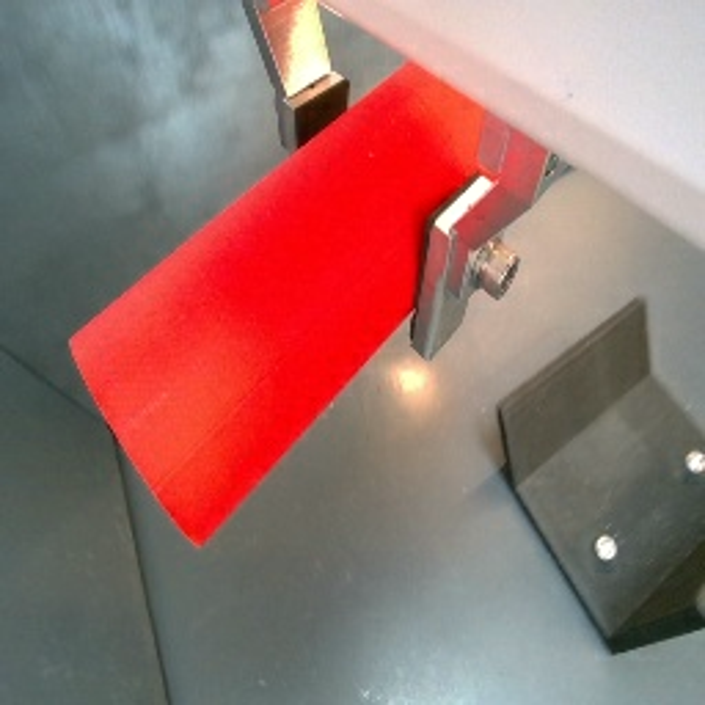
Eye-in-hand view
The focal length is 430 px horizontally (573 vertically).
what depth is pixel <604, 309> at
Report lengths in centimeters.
The camera sees pixel <604, 309> at a depth of 31.4cm.
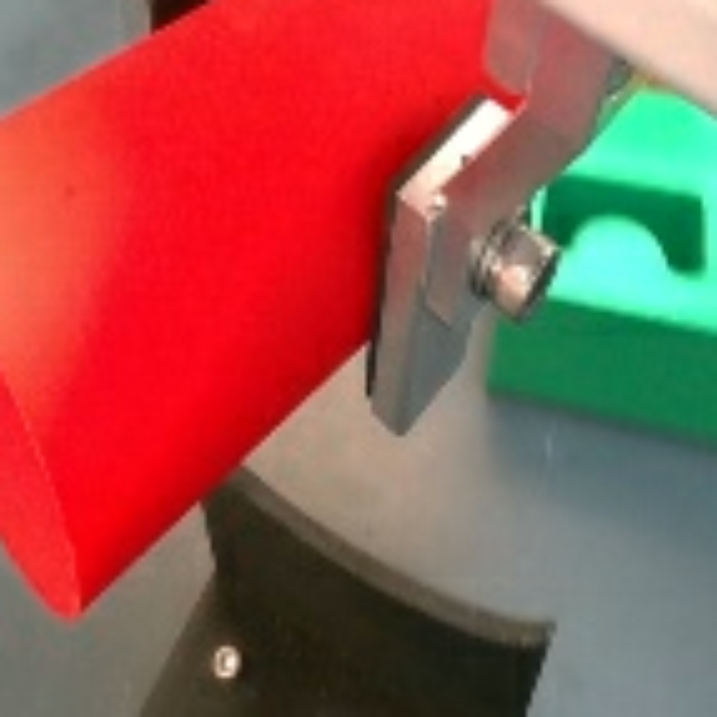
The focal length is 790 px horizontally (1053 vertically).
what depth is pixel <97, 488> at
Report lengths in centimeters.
The camera sees pixel <97, 488> at a depth of 10.0cm.
